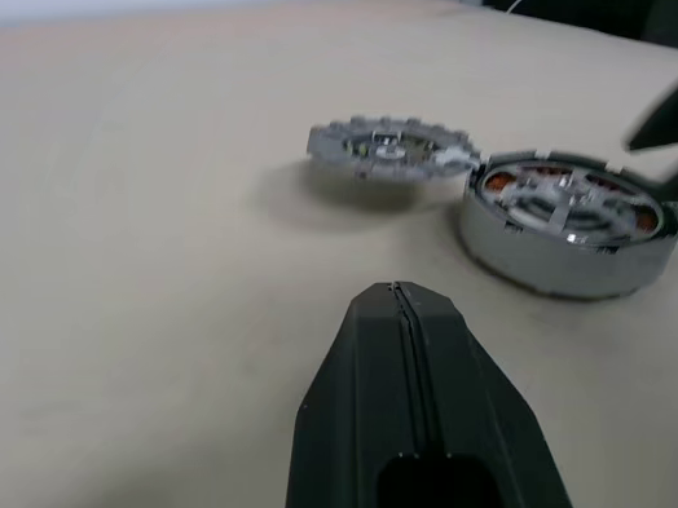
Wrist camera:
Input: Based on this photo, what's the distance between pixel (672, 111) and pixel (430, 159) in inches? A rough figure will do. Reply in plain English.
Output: It's about 4 in.
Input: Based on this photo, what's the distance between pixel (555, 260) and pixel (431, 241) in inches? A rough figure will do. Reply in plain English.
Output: It's about 2 in.
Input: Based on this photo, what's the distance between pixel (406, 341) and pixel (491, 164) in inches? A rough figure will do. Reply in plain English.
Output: It's about 8 in.
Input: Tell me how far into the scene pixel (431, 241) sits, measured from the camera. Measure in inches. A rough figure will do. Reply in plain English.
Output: Its depth is about 9 in.
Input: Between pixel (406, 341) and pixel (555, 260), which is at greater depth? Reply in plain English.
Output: It would be pixel (555, 260).
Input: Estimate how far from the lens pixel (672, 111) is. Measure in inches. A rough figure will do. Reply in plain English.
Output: I'd estimate 7 in.
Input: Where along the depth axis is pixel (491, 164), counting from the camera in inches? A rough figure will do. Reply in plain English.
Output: Looks like 10 in.
